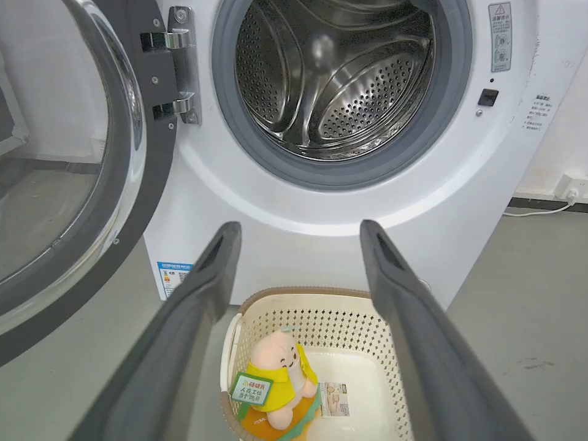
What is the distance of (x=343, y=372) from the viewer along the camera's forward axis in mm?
554

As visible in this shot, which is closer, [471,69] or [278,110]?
[471,69]

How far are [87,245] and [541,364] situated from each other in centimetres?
82.0

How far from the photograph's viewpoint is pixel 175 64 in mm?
373

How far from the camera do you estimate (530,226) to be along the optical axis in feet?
3.24

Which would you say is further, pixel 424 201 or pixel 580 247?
pixel 580 247

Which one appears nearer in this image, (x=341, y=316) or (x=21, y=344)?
(x=21, y=344)

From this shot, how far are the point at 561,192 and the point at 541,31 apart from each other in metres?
0.99

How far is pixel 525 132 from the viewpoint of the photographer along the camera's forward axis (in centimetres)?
39.4

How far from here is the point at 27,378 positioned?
1.706ft

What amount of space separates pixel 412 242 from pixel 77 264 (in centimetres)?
46.6

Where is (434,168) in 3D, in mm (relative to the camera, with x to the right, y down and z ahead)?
(218, -80, 453)

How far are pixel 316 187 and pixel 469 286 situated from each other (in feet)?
1.78

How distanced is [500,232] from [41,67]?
1140 mm

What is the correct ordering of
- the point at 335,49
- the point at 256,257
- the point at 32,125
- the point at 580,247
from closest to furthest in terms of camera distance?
the point at 32,125
the point at 256,257
the point at 335,49
the point at 580,247

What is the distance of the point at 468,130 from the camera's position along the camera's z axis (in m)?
0.42

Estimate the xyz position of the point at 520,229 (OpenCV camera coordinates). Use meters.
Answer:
(0.770, 0.033, 0.973)

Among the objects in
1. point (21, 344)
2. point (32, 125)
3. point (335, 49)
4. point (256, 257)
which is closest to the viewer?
point (32, 125)

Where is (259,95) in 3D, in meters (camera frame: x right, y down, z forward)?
(-0.089, -0.314, 0.747)

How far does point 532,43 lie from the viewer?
1.107 ft

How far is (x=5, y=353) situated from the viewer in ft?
0.94

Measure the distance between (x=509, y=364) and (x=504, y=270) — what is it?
0.31 meters

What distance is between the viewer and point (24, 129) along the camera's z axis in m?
0.25
